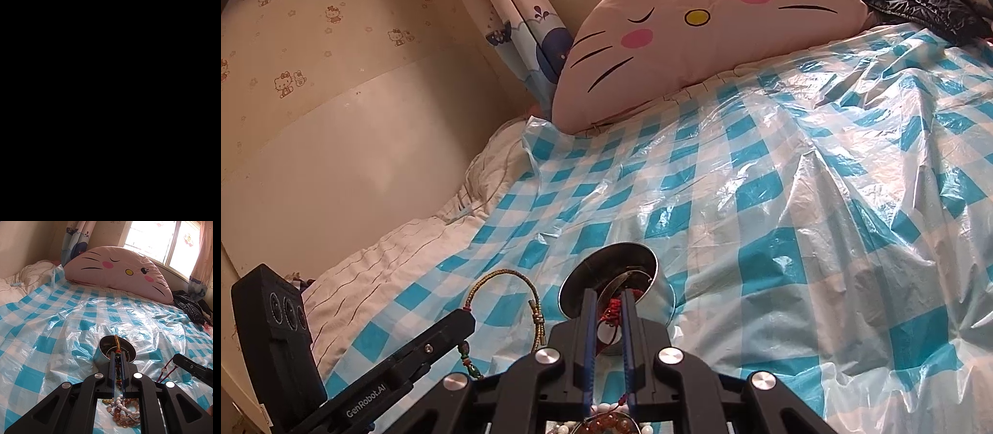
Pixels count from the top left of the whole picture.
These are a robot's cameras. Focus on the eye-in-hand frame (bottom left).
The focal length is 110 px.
Q1. If I'm looking through this camera, how far away is the checked plastic sheet at (48, 322)?
A1. 12.1 inches

Q2. Determine the additional camera distance of the spot at pixel (183, 291) over the spot at pixel (77, 264).
A2. 10.2 inches

Q3. Find the distance between the spot at pixel (39, 321) and the camera.
A3. 11.1 inches

Q4. how far away is the spot at pixel (31, 324) from the checked plastic sheet at (48, 322)
A4. 2.5 inches

Q5. Distance of the spot at pixel (58, 269) from the lens?
A5. 22.9 inches

Q6. For this image, determine the depth of the spot at pixel (143, 388).
A6. 2.4 inches

Q7. How far off is the spot at pixel (31, 324) from whoever took this picture?
A7. 9.9 inches

Q8. How much distance lies between the spot at pixel (39, 321) and the spot at pixel (183, 291), point to point?
A8. 55.9 inches

